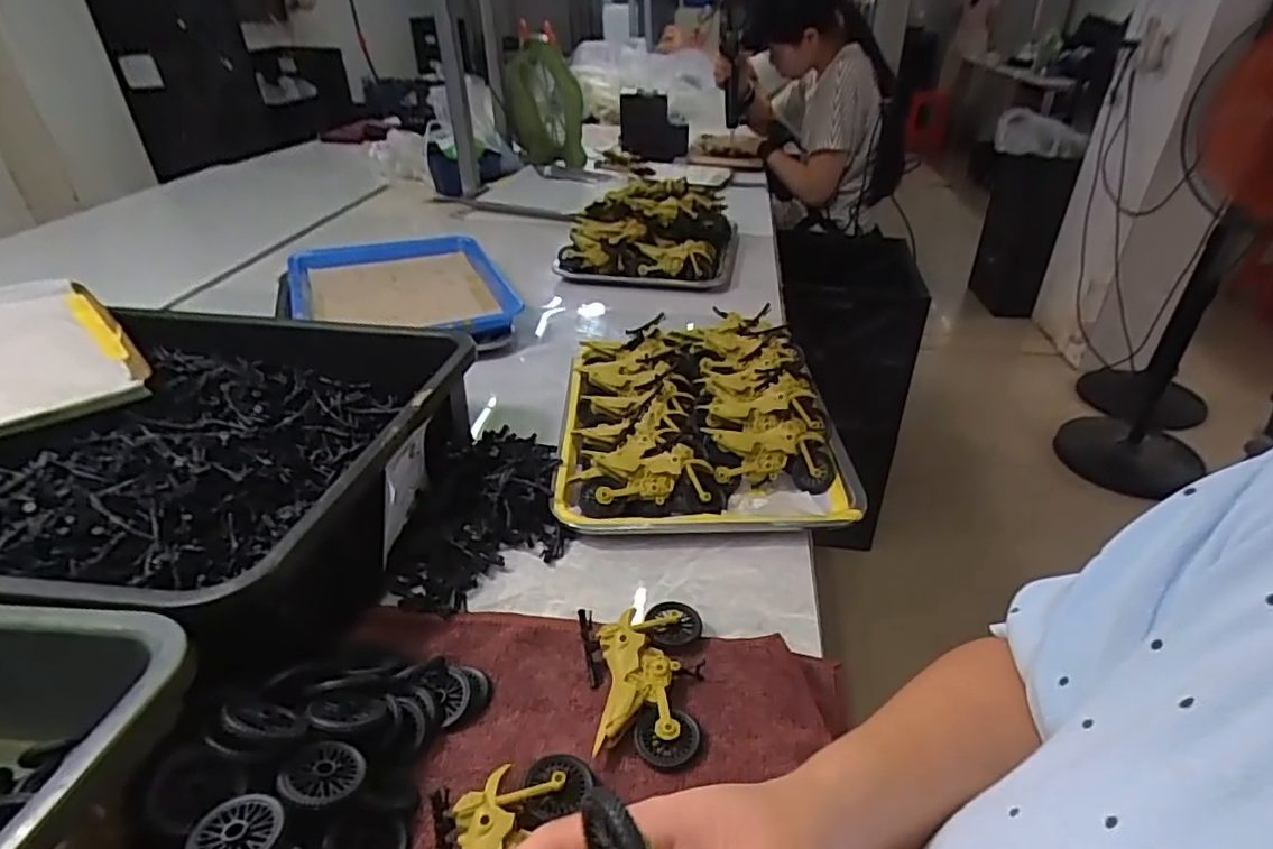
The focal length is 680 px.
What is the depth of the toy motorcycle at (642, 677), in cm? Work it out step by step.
Edge pixels: (669, 602), (669, 772)
True size: about 10.5 cm
Size in pixels = 772 - 602 = 170 px
Depth = focal length * true size / size in pixels = 680 * 10.5 / 170 = 42.0 cm
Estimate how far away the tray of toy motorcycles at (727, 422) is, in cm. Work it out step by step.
Edge pixels: (554, 491), (865, 493)
True size: about 30.6 cm
Size in pixels = sqrt((865 - 554)^2 + (493 - 491)^2) = 311 px
Depth = focal length * true size / size in pixels = 680 * 30.6 / 311 = 66.9 cm
